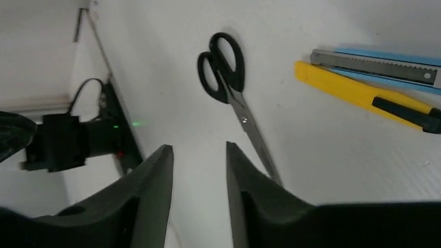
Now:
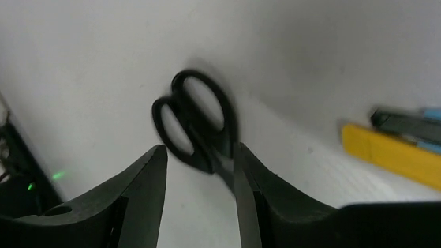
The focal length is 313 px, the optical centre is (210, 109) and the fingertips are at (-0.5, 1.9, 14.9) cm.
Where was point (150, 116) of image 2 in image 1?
[197, 67]
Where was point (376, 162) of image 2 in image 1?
[310, 83]
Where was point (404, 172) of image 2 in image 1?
[322, 87]
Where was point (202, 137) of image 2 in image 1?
[223, 78]
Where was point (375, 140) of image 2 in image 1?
[310, 69]
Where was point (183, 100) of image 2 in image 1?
[215, 53]
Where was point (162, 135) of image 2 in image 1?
[201, 78]
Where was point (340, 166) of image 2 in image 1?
[295, 90]
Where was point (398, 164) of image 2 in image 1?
[319, 82]
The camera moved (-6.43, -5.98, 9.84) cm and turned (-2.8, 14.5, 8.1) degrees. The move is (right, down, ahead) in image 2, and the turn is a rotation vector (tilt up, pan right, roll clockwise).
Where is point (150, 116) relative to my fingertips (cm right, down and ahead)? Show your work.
Match in image 1: (197, 67)
Lens distortion: small
Corrected for the turn = (197, 67) rotated by (2.8, -14.5, -8.1) degrees = (107, 57)
Shift in y = 57 - 116 = -59 px
Pixels from centre = 57 - 109 = -52 px
Depth = (focal length × move down - pixels from centre × move ahead) / shift = (313 × (-5.98) - (-52) × 9.84) / (-59) = (-1871.74 - (-511.68)) / (-59) = -1360.06 / (-59) = 23.1 cm
Right of the camera = (x - centre x) × depth / focal length = (150 - 210) × 23.1 / 313 = -4.4 cm
Down from the camera = (y - centre y) × depth / focal length = (116 - 109) × 23.1 / 313 = 0.5 cm
Offset = (right, down, depth) - fingertips = (-4.4, 0.5, 23.1) - (-0.5, 1.9, 14.9) = (-3.9, -1.4, 8.2) cm
Between the fingers? no
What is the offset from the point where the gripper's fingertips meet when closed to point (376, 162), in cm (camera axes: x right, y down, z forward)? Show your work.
Match in image 1: (310, 83)
Lens distortion: small
Corrected for the turn = (310, 83) rotated by (2.8, -14.5, -8.1) degrees = (223, 61)
Shift in x = 223 - 376 = -153 px
Pixels from centre = 223 - 210 = 13 px
Depth = (focal length × move right - pixels from centre × move ahead) / shift = (313 × (-6.43) - 13 × 9.84) / (-153) = (-2012.59 - 127.92) / (-153) = -2140.51 / (-153) = 14.0 cm
Right of the camera = (x - centre x) × depth / focal length = (376 - 210) × 14.0 / 313 = 7.4 cm
Down from the camera = (y - centre y) × depth / focal length = (162 - 109) × 14.0 / 313 = 2.4 cm
Offset = (right, down, depth) - fingertips = (7.4, 2.4, 14.0) - (-0.5, 1.9, 14.9) = (7.9, 0.5, -0.9) cm
Between the fingers? no
